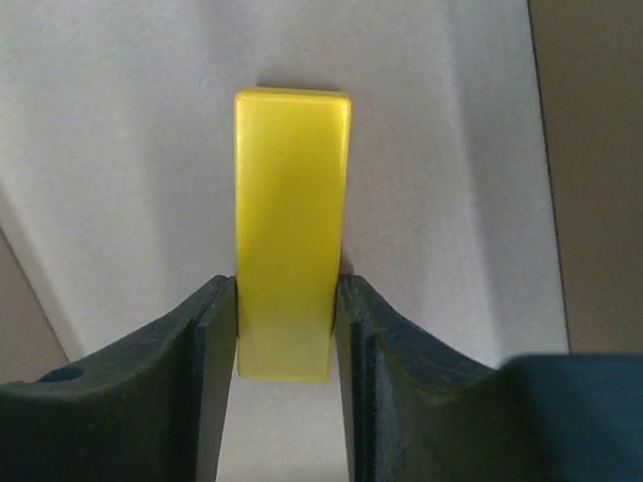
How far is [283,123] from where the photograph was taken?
0.121m

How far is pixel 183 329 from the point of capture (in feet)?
0.331

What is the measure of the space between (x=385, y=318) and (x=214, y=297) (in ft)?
0.153

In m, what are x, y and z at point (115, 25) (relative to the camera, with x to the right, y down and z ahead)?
(-0.059, -0.061, 0.134)

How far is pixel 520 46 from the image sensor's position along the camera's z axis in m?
0.122

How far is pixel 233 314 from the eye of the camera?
141 millimetres

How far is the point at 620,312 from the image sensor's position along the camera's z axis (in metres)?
0.110

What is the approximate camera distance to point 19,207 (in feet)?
0.533

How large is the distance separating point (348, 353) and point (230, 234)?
0.197ft

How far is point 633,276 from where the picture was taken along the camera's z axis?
0.325 feet

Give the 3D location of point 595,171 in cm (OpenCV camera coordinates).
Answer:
(5.9, -1.5, 10.4)

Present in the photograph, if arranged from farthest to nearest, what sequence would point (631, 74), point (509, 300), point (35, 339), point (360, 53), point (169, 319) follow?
point (35, 339)
point (509, 300)
point (360, 53)
point (169, 319)
point (631, 74)

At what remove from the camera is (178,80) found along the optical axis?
5.43 inches

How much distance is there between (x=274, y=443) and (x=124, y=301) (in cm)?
7.8

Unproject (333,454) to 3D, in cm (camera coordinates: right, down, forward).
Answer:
(0.5, 8.1, 18.5)

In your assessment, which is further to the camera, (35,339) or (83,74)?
(35,339)

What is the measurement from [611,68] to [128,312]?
0.159 metres

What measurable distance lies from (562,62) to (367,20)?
0.160 feet

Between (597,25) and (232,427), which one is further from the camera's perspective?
(232,427)

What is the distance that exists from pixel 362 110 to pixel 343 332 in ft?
0.199

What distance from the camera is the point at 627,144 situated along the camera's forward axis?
89 millimetres

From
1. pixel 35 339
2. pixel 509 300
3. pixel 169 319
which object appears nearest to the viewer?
pixel 169 319
